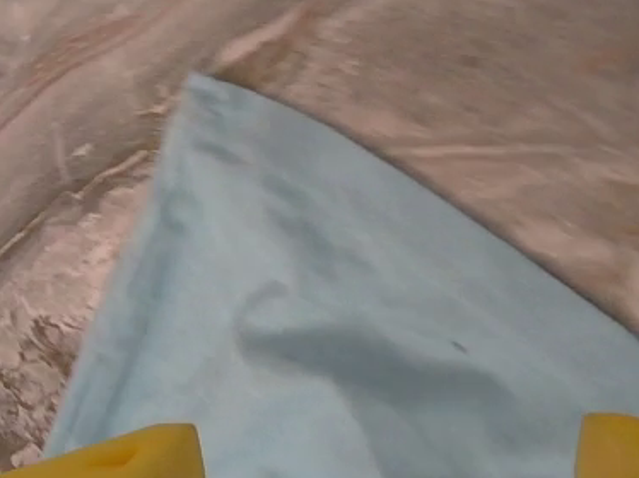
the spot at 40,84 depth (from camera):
10.5 inches
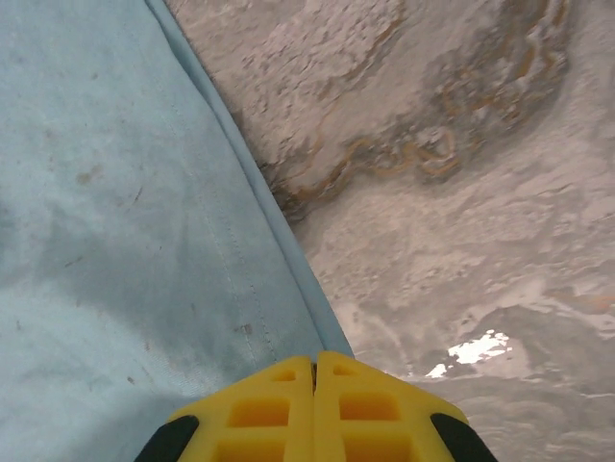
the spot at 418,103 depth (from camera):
6.4 inches
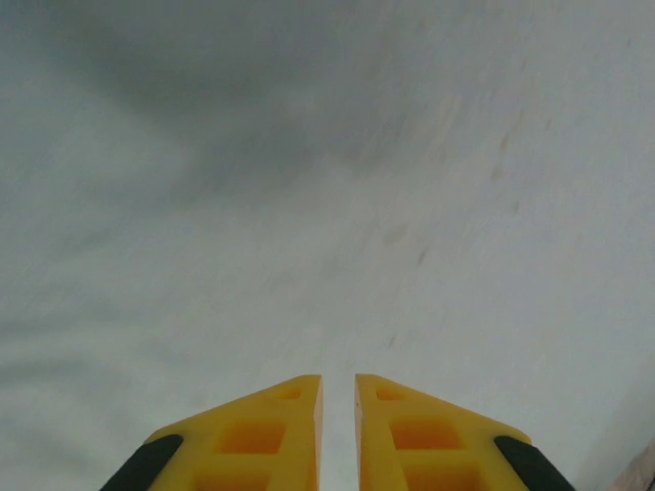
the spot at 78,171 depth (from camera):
4.5 inches
